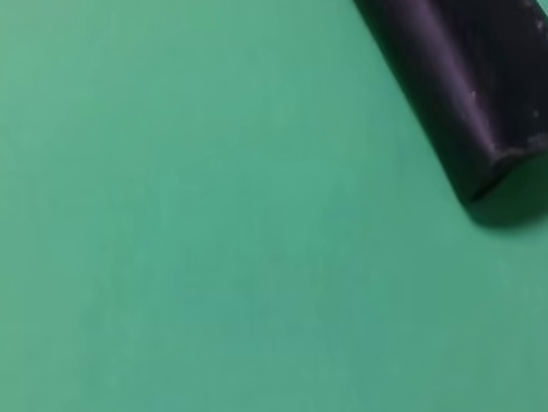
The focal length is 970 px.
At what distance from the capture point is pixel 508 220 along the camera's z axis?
0.41 meters

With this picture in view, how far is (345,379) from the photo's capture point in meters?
0.38

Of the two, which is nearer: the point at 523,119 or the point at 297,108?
the point at 523,119

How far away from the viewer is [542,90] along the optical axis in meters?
0.39

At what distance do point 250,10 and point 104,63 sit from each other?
7.7 cm

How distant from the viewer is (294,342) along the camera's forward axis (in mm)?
385

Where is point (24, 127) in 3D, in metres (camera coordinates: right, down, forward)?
(-0.114, -0.036, 0.447)

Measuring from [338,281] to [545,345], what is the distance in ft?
0.28

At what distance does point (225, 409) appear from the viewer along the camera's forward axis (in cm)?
37.2

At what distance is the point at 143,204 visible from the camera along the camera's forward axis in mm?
422

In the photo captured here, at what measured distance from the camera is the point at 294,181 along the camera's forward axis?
1.396 ft

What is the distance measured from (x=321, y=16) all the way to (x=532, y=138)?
14.3cm

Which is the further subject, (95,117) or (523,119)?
(95,117)

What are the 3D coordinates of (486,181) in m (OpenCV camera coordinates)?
(0.084, -0.010, 0.386)

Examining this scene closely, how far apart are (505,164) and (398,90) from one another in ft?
0.30

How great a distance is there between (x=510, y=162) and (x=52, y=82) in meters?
0.22

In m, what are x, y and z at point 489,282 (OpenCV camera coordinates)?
(0.088, 0.031, 0.397)

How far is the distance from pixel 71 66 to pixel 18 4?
52 mm

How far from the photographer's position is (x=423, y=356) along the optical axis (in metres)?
0.38

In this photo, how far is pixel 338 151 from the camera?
43.4 cm

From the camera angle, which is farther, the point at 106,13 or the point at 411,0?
the point at 106,13
